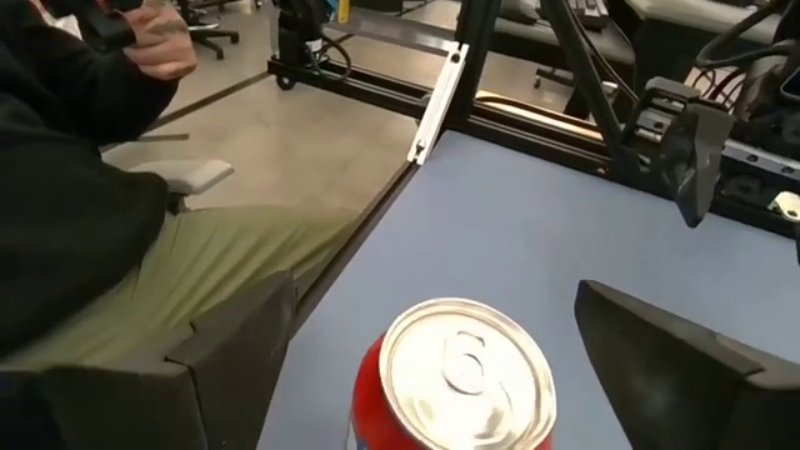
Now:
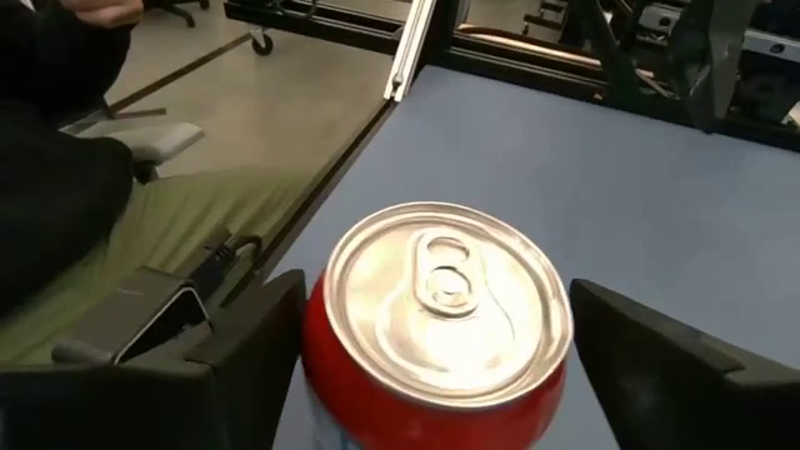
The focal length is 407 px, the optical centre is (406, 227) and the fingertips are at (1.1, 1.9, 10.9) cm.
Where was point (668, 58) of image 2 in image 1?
[661, 155]
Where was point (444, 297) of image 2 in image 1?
[463, 377]
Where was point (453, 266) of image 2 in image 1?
[472, 354]
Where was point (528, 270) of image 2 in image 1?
[528, 363]
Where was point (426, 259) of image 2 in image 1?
[454, 344]
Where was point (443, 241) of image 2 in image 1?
[467, 332]
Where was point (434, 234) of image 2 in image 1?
[462, 325]
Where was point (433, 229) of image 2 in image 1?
[461, 320]
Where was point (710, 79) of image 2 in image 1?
[694, 182]
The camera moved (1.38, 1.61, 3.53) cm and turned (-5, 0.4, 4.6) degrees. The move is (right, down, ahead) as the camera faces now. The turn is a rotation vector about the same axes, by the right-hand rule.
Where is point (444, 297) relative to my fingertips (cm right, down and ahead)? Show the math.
In image 1: (463, 377)
Lens distortion: small
Without the rotation = (463, 377) rotated by (5, -0.4, -4.6) degrees = (469, 333)
Parallax in y = 333 - 297 = 36 px
Pixels from centre = 333 - 227 = 106 px
Depth = (focal length · move down - pixels from centre · move ahead) / parallax = (407 · 1.61 - 106 · 3.53) / 36 = (655.27 - 374.18) / 36 = 281.09 / 36 = 7.8 cm
Right of the camera = (x - centre x) · depth / focal length = (444 - 406) · 7.8 / 407 = 0.7 cm
Down from the camera = (y - centre y) · depth / focal length = (297 - 227) · 7.8 / 407 = 1.3 cm
Offset = (right, down, depth) - fingertips = (0.7, 1.3, 7.8) - (1.1, 1.9, 10.9) = (-0.4, -0.6, -3.1) cm
Between the fingers? maybe
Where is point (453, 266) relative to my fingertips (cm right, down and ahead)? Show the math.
In image 1: (472, 354)
Lens distortion: small
Without the rotation = (472, 354) rotated by (5, -0.4, -4.6) degrees = (476, 310)
Parallax in y = 310 - 266 = 44 px
Pixels from centre = 310 - 227 = 83 px
Depth = (focal length · move down - pixels from centre · move ahead) / parallax = (407 · 1.61 - 83 · 3.53) / 44 = (655.27 - 292.99) / 44 = 362.28 / 44 = 8.2 cm
Right of the camera = (x - centre x) · depth / focal length = (453 - 406) · 8.2 / 407 = 0.9 cm
Down from the camera = (y - centre y) · depth / focal length = (266 - 227) · 8.2 / 407 = 0.8 cm
Offset = (right, down, depth) - fingertips = (0.9, 0.8, 8.2) - (1.1, 1.9, 10.9) = (-0.2, -1.1, -2.7) cm
Between the fingers? no
